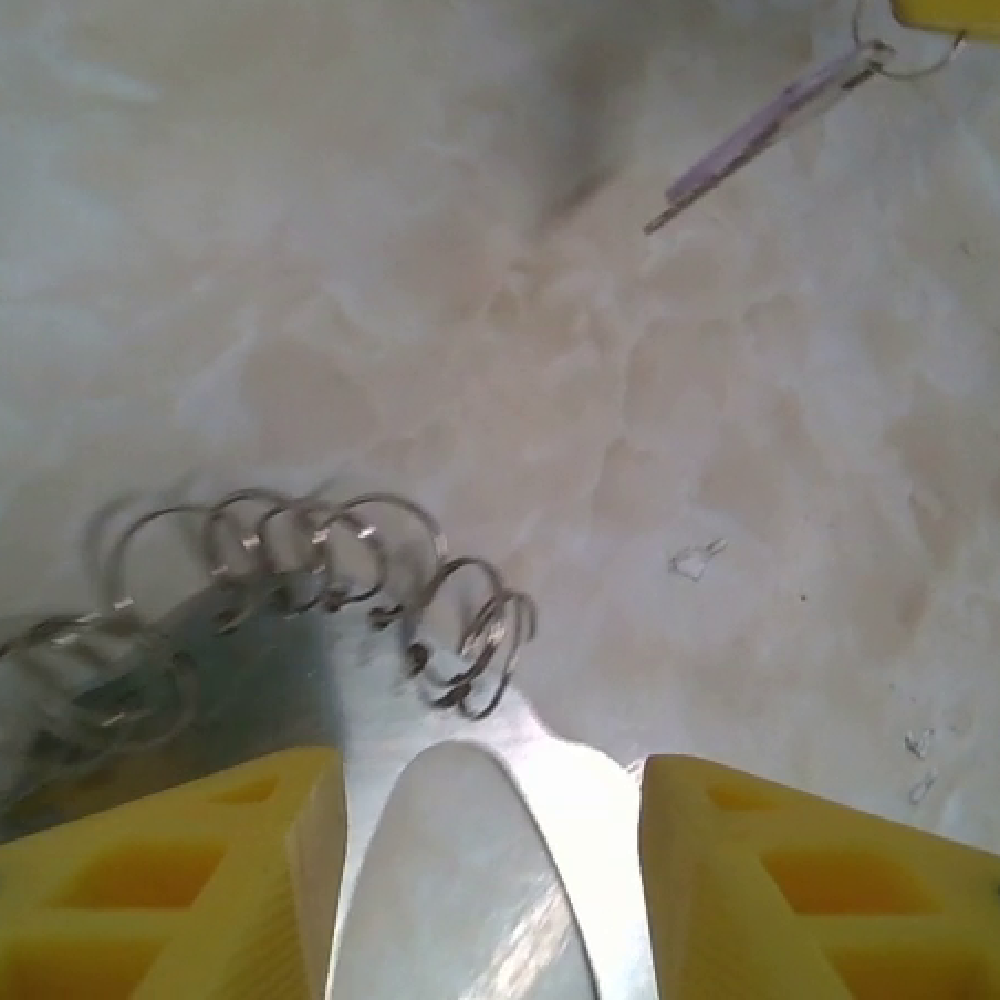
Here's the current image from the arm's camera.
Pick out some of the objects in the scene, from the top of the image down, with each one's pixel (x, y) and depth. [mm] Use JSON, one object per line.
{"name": "metal ring", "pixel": [220, 571], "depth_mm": 146}
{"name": "metal ring", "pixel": [337, 596], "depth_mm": 153}
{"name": "metal ring", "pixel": [116, 598], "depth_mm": 138}
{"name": "metal ring", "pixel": [417, 609], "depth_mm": 159}
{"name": "metal ring", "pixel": [507, 616], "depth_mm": 166}
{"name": "metal ring", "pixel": [523, 627], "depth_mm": 167}
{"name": "metal ring", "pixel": [182, 675], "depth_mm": 139}

